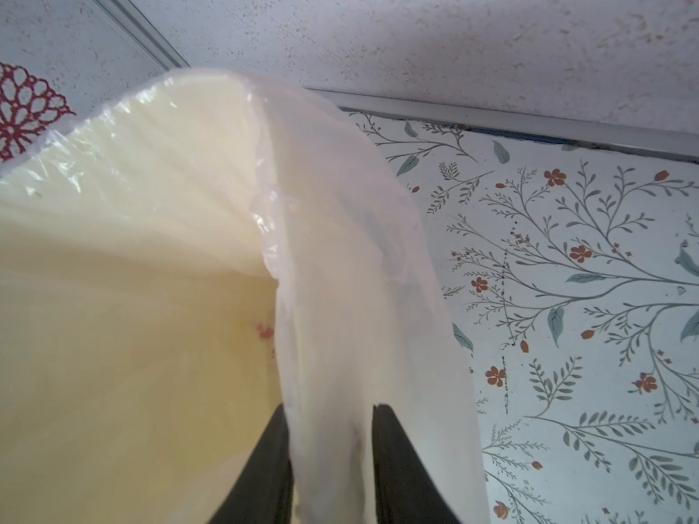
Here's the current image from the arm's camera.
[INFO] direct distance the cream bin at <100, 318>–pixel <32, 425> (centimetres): 6
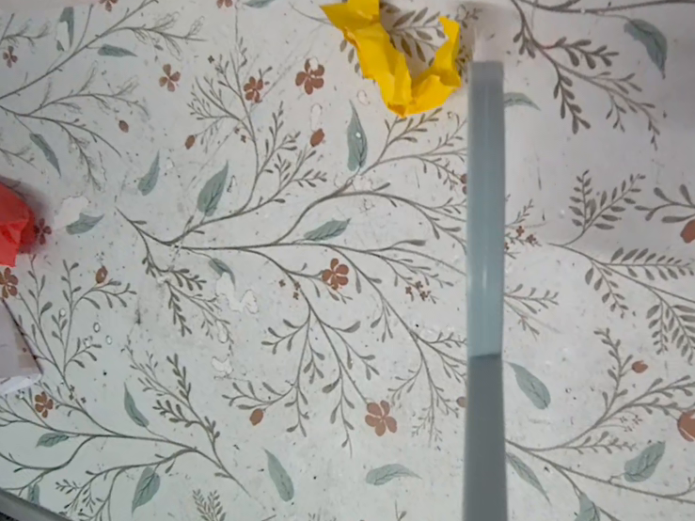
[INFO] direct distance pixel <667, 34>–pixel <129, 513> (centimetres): 40
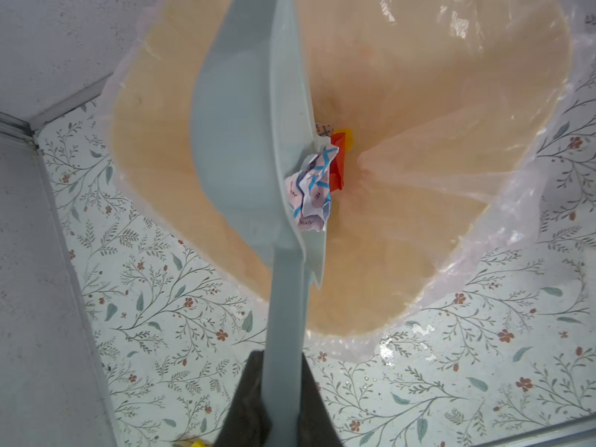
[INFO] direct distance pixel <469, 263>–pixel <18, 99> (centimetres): 70
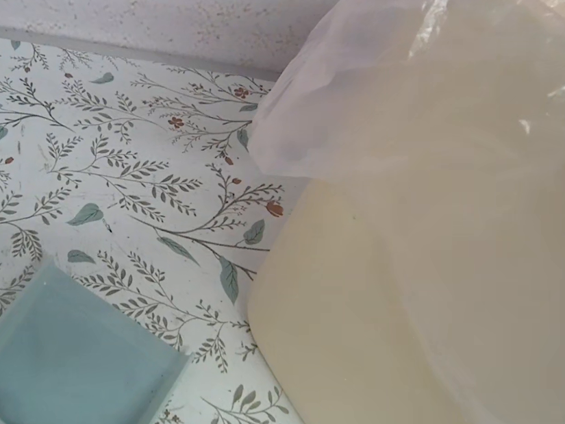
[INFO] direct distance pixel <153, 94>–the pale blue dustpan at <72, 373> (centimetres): 29
